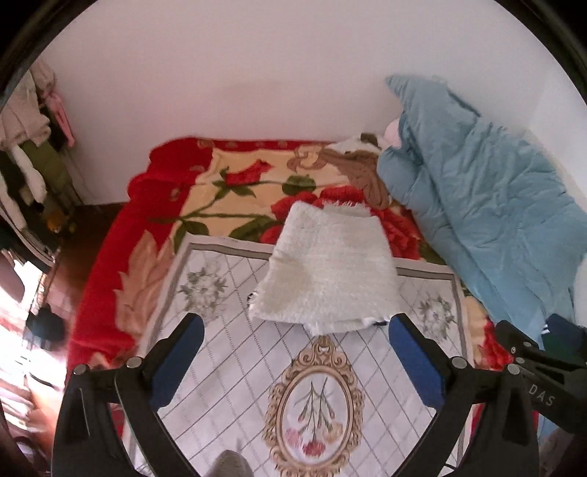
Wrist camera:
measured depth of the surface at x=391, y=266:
41.8 cm
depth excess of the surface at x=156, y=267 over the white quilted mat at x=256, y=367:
11.5 cm
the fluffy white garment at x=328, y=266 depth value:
41.7 cm
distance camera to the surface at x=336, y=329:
42.0 cm
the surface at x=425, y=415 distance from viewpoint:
33.0 cm
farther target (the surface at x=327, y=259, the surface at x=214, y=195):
the surface at x=214, y=195
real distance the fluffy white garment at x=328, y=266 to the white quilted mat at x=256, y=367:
25.9 cm
